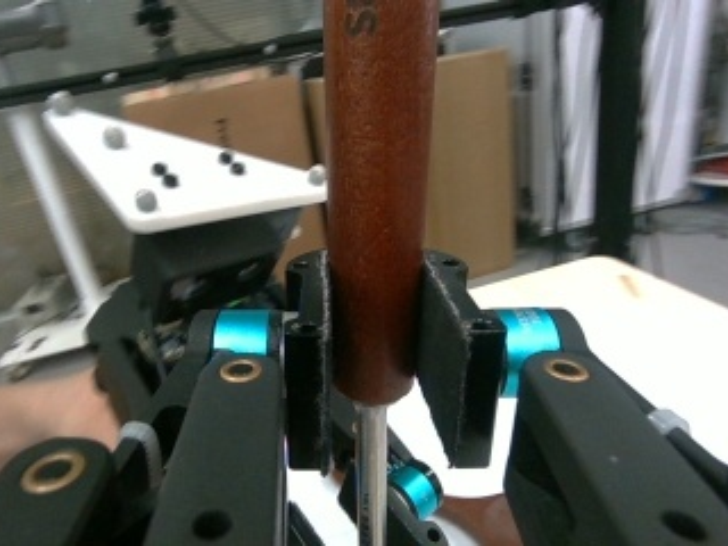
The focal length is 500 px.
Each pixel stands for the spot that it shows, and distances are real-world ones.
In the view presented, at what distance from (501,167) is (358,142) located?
210.6cm

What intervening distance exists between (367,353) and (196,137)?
1848mm

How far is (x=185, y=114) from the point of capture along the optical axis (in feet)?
5.67

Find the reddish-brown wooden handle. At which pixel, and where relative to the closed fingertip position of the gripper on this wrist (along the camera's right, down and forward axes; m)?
[381, 192], offset (0.004, -0.023, -0.024)

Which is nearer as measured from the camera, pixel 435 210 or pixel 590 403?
pixel 590 403

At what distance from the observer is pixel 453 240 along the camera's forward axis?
83.25 inches

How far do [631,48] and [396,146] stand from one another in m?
1.44

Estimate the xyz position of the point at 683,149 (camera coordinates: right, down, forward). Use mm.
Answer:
(1459, -570, 2392)

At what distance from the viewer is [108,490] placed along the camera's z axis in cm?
5.3

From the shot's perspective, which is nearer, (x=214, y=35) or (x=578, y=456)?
(x=578, y=456)

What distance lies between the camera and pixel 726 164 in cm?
263.4

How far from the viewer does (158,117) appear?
1702mm

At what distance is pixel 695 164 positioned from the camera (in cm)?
266.2

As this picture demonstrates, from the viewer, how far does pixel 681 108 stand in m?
2.30

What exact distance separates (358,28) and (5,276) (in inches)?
116.18

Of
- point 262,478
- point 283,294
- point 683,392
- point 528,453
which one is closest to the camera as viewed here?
point 262,478

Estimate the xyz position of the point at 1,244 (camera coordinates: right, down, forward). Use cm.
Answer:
(-182.9, -14.4, 232.2)

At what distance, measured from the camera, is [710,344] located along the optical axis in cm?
50.1
